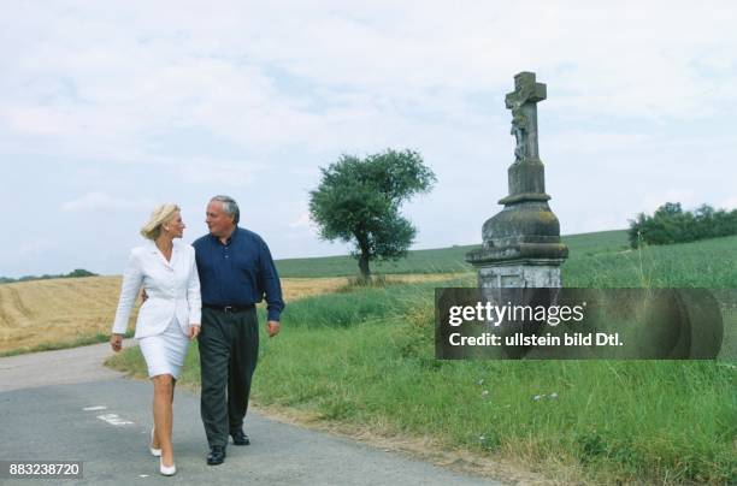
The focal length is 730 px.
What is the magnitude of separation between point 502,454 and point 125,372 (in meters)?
10.1

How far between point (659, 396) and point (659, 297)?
2.26 meters

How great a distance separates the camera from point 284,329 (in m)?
16.3

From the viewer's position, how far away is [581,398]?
6.01 meters

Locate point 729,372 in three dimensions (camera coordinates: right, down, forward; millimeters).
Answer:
(3048, 1094, 6168)

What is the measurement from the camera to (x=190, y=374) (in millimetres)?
10844

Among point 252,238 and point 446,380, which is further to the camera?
point 446,380

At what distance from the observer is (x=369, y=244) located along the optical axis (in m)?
50.1

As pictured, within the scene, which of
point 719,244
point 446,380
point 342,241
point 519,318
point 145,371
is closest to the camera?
point 446,380

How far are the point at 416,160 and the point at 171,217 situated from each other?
49.1 metres

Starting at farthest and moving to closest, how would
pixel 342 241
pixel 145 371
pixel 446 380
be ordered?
pixel 342 241, pixel 145 371, pixel 446 380

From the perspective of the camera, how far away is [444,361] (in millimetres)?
8336

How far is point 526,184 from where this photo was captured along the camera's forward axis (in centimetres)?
980

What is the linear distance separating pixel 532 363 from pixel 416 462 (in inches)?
102

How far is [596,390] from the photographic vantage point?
6.25 meters

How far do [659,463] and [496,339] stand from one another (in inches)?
169

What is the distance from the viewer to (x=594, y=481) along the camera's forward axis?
15.1 ft

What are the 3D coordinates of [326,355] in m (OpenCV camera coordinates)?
(-0.59, 1.59, 10.30)

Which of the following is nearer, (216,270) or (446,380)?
(216,270)

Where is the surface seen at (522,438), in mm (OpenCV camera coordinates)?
(1132, 1442, 5379)

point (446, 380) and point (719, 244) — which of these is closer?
point (446, 380)

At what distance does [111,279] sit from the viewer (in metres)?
55.7

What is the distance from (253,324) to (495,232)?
15.1 ft
